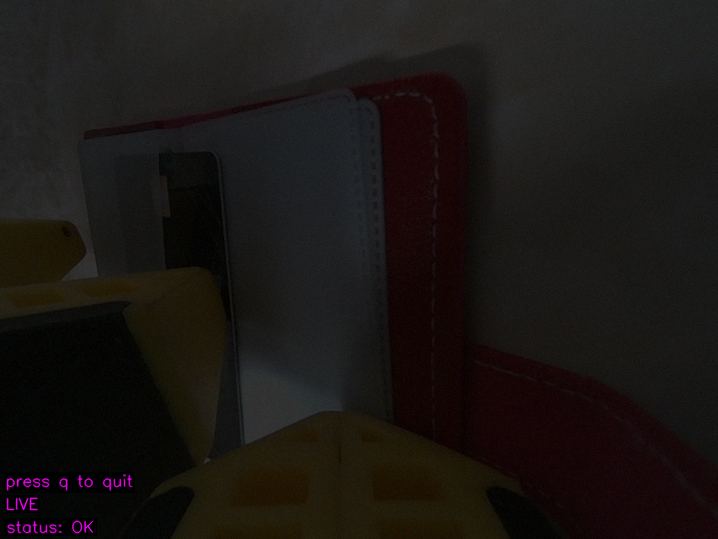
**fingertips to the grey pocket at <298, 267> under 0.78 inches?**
No.

